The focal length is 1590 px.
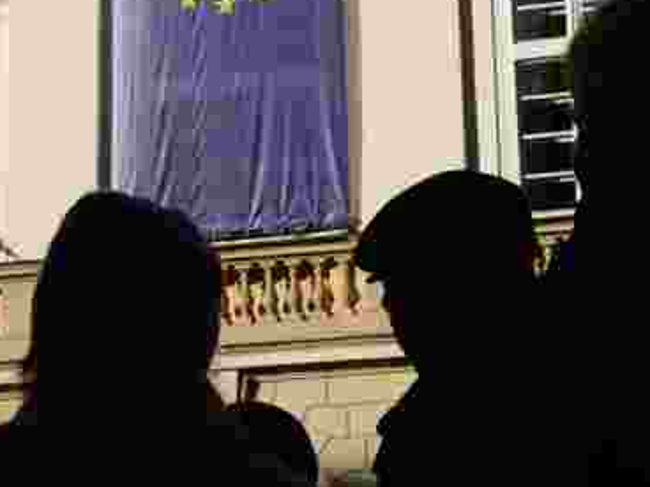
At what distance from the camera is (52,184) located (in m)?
13.6

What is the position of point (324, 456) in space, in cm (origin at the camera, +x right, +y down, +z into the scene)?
(-1, 169, 1282)

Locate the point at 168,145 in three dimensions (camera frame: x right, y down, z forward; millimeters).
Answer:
(-1301, -816, 13191)

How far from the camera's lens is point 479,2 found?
44.2ft

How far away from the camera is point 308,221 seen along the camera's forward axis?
12.7 metres

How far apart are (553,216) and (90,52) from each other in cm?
437

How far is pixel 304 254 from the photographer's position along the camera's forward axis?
12748 mm

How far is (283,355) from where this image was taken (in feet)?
41.7

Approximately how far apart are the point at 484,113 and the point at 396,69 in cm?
82

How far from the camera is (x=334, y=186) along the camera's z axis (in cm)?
1271

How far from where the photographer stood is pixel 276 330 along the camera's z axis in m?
12.7

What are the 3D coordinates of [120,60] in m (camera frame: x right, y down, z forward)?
(-1.75, -1.56, 13.52)

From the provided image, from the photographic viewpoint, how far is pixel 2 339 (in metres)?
13.2

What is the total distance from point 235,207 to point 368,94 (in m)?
1.49

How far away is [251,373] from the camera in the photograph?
12882 millimetres
